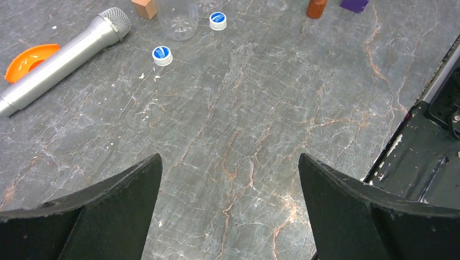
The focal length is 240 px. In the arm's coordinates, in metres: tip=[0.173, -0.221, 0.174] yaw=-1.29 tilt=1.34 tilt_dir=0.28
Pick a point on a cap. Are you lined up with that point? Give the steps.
Cap: pixel (161, 55)
Going straight down, the gripper lands at: (231, 202)
Offset right in the image ≈ -0.110 m
Offset up in the image ≈ 0.223 m
Image right, in the arm's axes = (cos(yaw), sin(yaw)) = (cos(-1.29), sin(-1.29)) = (0.277, -0.961)
Image up, in the arm's axes = (-sin(yaw), cos(yaw)) = (0.961, 0.277)
Move = offset right · image right + offset up · image up = -0.110 · (0.277, -0.961) + 0.223 · (0.961, 0.277) = (0.184, 0.167) m
New position = tip + move = (0.173, -0.221) + (0.184, 0.167) = (0.357, -0.054) m
Length of the move = √(0.184² + 0.167²) = 0.248 m
Lined up (within 0.02 m)? 0.248 ≥ 0.02, so no
